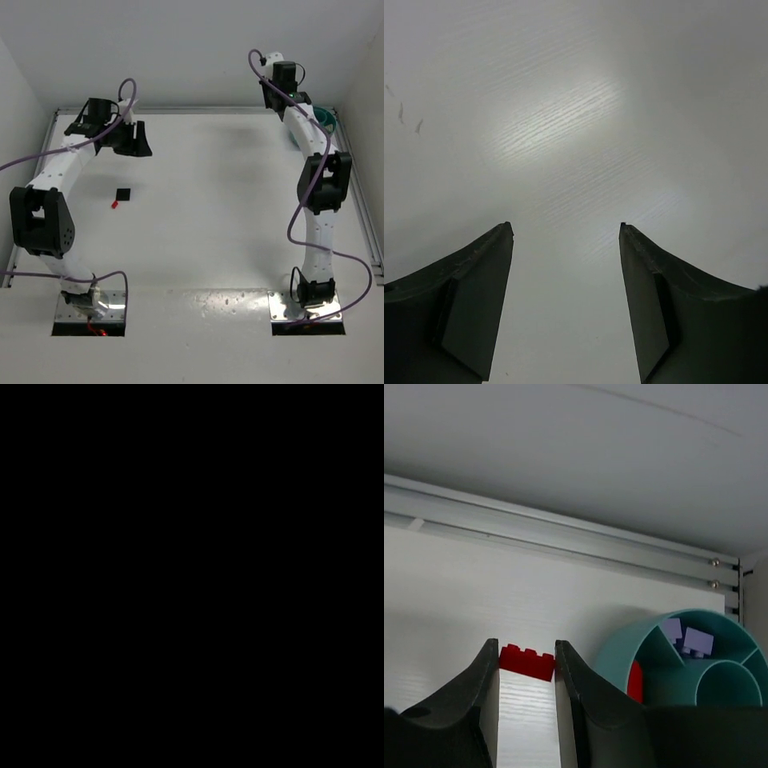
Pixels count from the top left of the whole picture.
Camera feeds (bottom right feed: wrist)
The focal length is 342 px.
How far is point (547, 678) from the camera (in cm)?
14.0
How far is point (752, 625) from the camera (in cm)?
44.6
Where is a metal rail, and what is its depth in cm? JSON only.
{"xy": [510, 522], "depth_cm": 37.8}
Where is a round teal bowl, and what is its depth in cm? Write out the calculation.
Pixel: (618, 653)
Opposite edges: (596, 656), (764, 658)
Span in pixels = √((764 − 596)² + (658 − 656)²) = 168 px
Physical span ≈ 14.8 cm
Distance from the camera = focal length × physical span ÷ span in pixels = 342 × 14.8 ÷ 168 = 30.1 cm
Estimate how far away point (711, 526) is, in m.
0.40
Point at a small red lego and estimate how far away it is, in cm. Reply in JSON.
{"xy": [527, 662], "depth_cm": 14.0}
